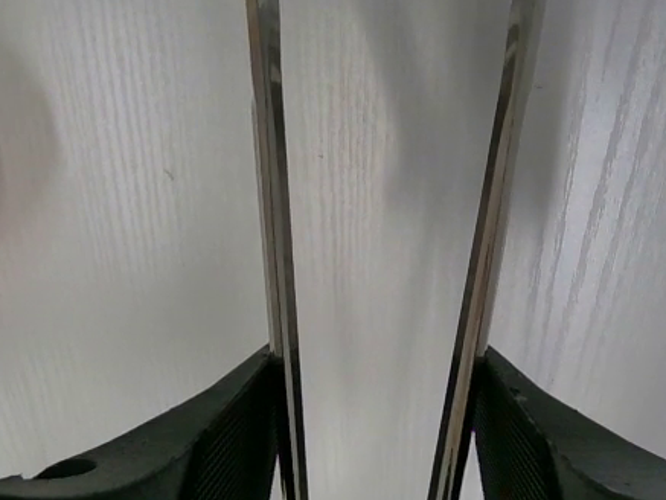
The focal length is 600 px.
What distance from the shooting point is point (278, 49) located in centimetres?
17.7

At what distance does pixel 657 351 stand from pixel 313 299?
116 mm

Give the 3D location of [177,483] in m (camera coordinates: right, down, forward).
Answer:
(-0.018, 0.028, 0.072)

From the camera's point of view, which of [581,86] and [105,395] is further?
[105,395]

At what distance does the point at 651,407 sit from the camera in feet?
0.633

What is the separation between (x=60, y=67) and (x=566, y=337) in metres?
0.185

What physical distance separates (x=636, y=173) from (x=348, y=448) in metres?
0.149

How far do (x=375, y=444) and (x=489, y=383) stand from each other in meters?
0.128

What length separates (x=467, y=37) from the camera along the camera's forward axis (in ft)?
0.529

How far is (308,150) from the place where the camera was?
18.7 centimetres

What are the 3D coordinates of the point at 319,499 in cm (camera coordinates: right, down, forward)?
(-0.6, 10.7, 25.3)

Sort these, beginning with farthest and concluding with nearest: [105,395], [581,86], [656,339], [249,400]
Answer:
[105,395] → [656,339] → [581,86] → [249,400]

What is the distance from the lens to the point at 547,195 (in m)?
0.173

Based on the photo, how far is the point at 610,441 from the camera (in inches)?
3.27

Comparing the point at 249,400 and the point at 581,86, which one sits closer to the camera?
the point at 249,400

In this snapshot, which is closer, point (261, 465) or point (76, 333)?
point (261, 465)

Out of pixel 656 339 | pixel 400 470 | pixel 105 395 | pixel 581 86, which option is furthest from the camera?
pixel 105 395

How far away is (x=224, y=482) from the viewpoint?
0.088m

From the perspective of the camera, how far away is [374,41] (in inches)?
6.63

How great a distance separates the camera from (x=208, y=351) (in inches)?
9.19

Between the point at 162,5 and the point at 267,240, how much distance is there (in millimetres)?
77

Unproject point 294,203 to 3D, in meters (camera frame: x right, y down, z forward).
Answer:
(-0.012, -0.015, 0.197)
